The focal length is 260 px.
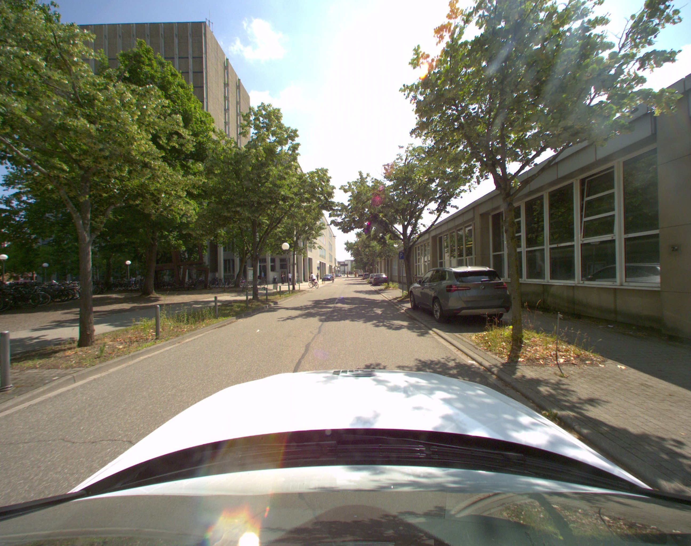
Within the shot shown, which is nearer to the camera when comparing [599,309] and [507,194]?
[507,194]

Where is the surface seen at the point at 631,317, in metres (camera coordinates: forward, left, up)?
(6.02, -6.55, -1.06)

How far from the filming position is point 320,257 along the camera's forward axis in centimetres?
6837

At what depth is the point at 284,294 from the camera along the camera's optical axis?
19.0 m

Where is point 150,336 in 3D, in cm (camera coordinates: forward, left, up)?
(617, 478, -152)

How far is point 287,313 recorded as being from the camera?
1044cm

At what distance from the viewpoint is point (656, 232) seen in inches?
204

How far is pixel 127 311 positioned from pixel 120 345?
269 inches

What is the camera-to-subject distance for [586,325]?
6.68 m

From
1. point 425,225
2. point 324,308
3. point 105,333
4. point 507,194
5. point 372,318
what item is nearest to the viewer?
point 507,194

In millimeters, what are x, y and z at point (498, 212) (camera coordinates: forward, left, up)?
(11681, -6708, 2644)

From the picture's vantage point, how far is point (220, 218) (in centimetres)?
1341

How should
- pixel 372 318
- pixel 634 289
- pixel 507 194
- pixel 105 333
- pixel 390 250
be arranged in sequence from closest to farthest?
pixel 507 194 < pixel 634 289 < pixel 105 333 < pixel 372 318 < pixel 390 250

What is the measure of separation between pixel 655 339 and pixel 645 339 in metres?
0.17

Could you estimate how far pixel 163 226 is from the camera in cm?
1515

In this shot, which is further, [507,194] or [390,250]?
[390,250]

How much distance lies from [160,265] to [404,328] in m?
24.8

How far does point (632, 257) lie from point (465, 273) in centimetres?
371

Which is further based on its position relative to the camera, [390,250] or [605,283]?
[390,250]

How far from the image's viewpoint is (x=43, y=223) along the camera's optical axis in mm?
25408

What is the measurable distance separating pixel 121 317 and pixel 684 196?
49.7 ft

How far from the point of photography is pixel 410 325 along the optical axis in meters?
7.50

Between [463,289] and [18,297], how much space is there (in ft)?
59.8
